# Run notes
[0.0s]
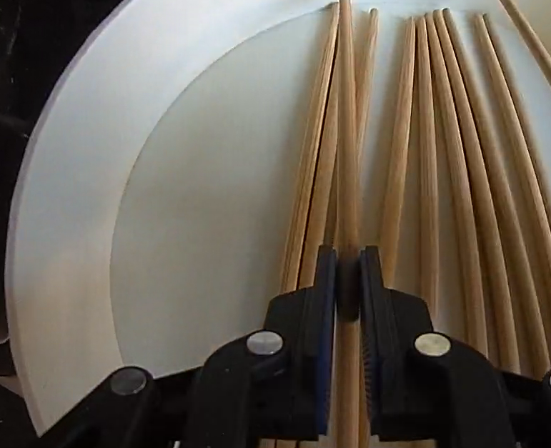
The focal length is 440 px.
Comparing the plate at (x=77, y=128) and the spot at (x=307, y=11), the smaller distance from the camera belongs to the plate at (x=77, y=128).
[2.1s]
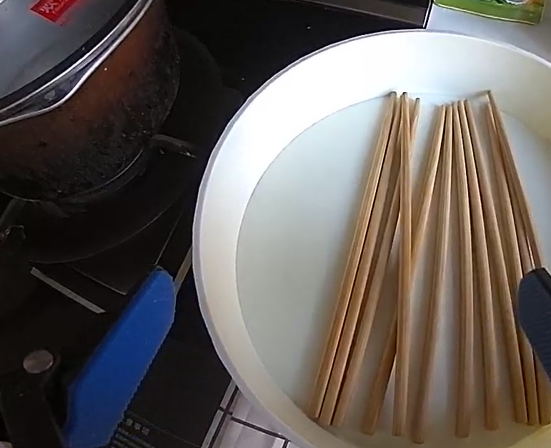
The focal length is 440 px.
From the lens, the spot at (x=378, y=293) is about 25 centimetres away.
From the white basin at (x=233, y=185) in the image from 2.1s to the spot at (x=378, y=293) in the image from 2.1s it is 11 centimetres.
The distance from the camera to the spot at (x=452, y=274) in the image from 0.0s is 16 centimetres.
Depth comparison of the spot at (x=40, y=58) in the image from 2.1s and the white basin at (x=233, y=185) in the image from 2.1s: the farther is the white basin at (x=233, y=185) in the image from 2.1s.
